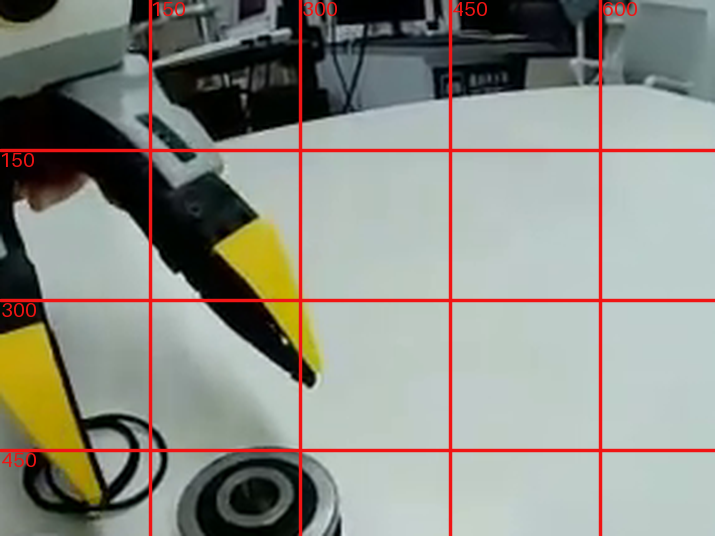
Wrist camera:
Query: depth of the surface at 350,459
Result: ~15.7 centimeters.
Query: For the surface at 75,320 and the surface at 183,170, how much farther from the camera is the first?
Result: ~9.1 centimeters.
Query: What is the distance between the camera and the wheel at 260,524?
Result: ~11.4 centimeters.
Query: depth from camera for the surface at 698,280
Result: ~24.4 centimeters.
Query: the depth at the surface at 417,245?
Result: ~29.8 centimeters.
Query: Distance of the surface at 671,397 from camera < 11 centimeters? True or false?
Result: False.
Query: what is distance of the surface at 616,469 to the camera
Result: ~14.3 centimeters.
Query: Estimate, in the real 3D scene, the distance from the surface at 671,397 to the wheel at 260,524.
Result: ~15.3 centimeters.
